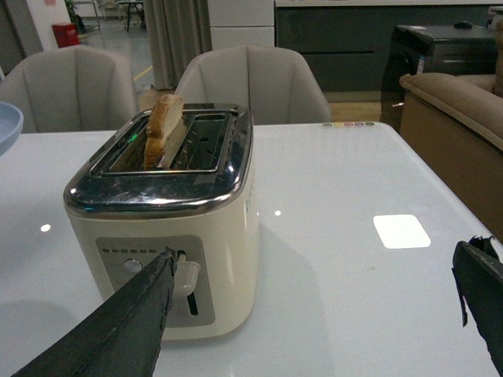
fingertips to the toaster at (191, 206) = 6.7 inches.
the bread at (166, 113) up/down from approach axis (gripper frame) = 1.7 inches down.
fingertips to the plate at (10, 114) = 16.5 inches.
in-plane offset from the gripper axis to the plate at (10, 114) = 11.9 inches to the left; 2.2 inches down.
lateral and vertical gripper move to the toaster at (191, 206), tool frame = 2.8 inches to the left; 3.1 inches down.
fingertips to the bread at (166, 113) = 10.8 inches.
